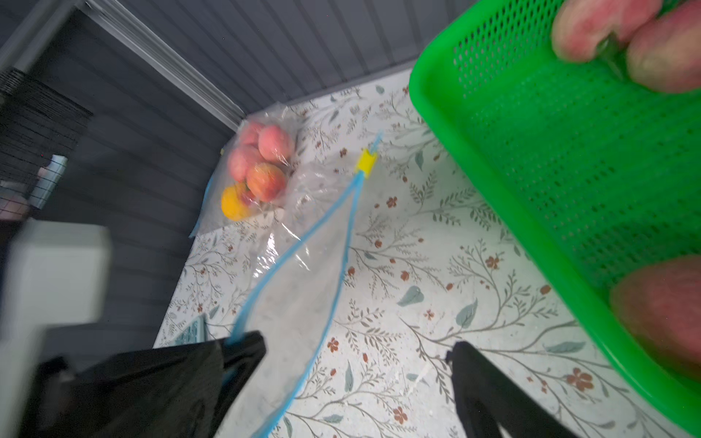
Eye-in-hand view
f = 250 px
- the round pink peach @ (276, 145) sideways correction: left by 12.5 cm
- the green perforated plastic basket @ (578, 151) sideways correction: right by 24.6 cm
- the green perforated plastic basket @ (578, 151) ahead of fingertips along the tool axis: 19.5 cm
- TCP to the round pink peach @ (276, 145) along tool axis: 41.1 cm
- the green perforated plastic basket @ (578, 151) height off gripper centerline, wrist view: up by 2.9 cm
